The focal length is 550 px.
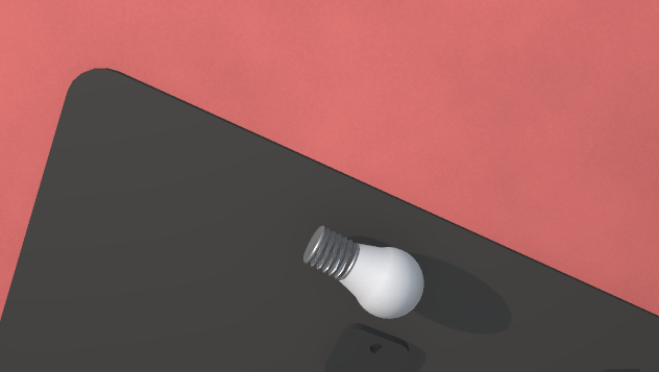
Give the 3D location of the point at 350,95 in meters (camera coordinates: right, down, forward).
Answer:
(0.006, -0.025, 0.151)

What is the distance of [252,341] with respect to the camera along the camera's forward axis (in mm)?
181

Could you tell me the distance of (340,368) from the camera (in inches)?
7.08

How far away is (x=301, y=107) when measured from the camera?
15.2 cm

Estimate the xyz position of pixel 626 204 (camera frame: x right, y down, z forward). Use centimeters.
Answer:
(8.8, 0.6, 16.1)

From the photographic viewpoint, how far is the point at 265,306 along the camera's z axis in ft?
0.575

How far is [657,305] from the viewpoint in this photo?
0.571 ft

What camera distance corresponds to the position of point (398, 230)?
0.538ft

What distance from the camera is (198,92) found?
152 mm

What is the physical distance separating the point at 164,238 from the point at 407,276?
2.88 inches

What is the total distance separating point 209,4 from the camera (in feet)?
0.469

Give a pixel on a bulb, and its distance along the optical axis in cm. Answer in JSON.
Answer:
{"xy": [369, 272], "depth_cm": 15.0}
